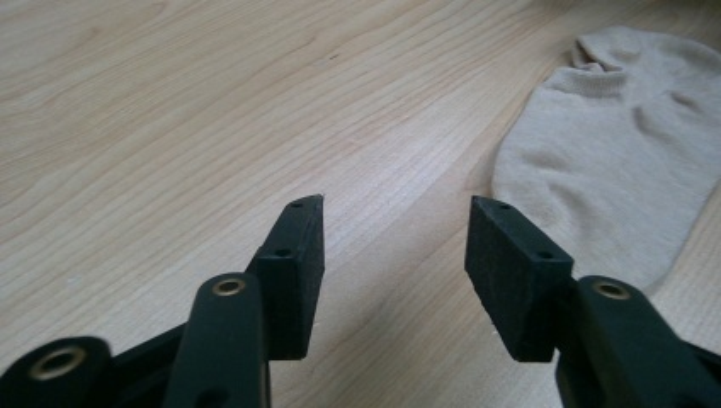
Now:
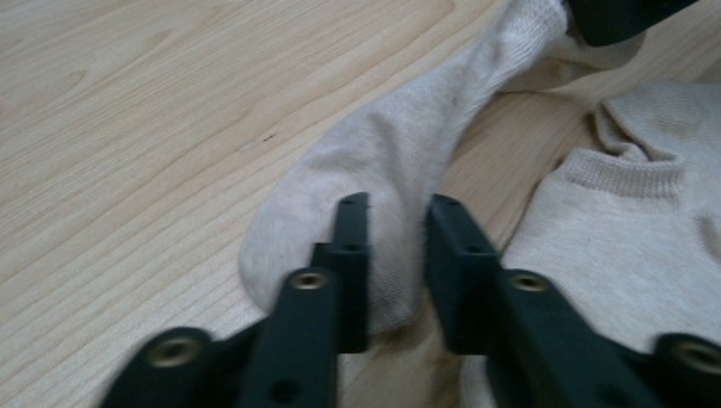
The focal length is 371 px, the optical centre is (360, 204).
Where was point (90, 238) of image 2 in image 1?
[208, 118]
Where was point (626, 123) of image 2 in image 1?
[592, 51]
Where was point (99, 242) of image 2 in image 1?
[215, 120]
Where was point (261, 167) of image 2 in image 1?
[331, 75]
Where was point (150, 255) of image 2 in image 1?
[258, 129]
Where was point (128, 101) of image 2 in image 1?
[211, 27]
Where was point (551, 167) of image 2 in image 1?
[542, 80]
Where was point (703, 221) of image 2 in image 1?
[636, 110]
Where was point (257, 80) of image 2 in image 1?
[316, 17]
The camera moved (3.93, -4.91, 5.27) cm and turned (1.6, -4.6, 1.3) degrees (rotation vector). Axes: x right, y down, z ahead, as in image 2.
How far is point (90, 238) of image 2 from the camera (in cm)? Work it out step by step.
Match in image 1: (208, 118)
Lens distortion: small
With the camera's turn undone = (208, 118) rotated by (-1.6, 4.6, -1.3) degrees = (241, 134)
Parallax in x = 241 - 90 = 151 px
Pixels from centre = 241 - 360 = -119 px
Depth = (focal length × move right - pixels from centre × move ahead) / parallax = (371 × 3.93 - (-119) × 5.27) / 151 = (1458.03 - (-627.13)) / 151 = 2085.16 / 151 = 13.8 cm
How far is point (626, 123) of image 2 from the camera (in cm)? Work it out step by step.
Match in image 1: (592, 51)
Lens distortion: small
With the camera's turn undone = (592, 51) rotated by (-1.6, 4.6, -1.3) degrees = (629, 49)
Parallax in y = 49 - 123 = -74 px
Pixels from centre = 49 - 204 = -155 px
Depth = (focal length × move down - pixels from centre × move ahead) / parallax = (371 × (-4.91) - (-155) × 5.27) / (-74) = (-1821.61 - (-816.85)) / (-74) = -1004.76 / (-74) = 13.6 cm
